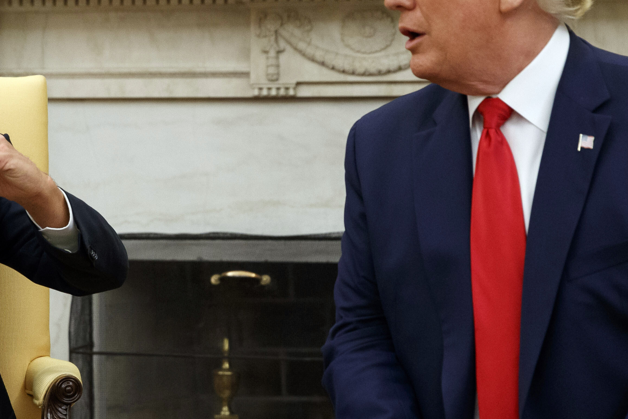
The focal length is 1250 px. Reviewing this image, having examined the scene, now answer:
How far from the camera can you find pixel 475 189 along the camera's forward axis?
1565mm

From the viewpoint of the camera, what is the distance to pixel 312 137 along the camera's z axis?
3.33 metres

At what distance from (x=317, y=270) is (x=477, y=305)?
160cm

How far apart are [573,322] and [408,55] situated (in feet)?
6.10

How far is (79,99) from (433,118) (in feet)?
6.20

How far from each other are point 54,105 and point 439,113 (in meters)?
1.93

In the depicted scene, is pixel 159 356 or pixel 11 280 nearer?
pixel 11 280

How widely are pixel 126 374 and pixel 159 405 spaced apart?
115 mm

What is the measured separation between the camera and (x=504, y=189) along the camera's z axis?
154 cm

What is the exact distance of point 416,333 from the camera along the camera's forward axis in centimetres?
157

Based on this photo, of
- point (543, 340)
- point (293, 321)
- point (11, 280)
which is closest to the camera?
point (543, 340)

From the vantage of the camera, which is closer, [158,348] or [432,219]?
[432,219]

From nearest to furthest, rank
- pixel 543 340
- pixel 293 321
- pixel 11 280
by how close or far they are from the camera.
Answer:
1. pixel 543 340
2. pixel 11 280
3. pixel 293 321

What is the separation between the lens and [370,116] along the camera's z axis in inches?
67.9

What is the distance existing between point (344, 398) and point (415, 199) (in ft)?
0.87

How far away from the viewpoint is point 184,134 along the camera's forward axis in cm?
337

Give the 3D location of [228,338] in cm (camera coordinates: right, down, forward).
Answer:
(-21, 32, 305)

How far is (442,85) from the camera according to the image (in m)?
1.64

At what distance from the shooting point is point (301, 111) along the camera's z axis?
10.9 ft

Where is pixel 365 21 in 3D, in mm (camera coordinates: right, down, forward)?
(129, -484, 3263)

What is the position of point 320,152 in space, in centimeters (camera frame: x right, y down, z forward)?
(2, -15, 333)

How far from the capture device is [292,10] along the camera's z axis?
3.27m

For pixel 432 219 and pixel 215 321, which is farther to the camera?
pixel 215 321
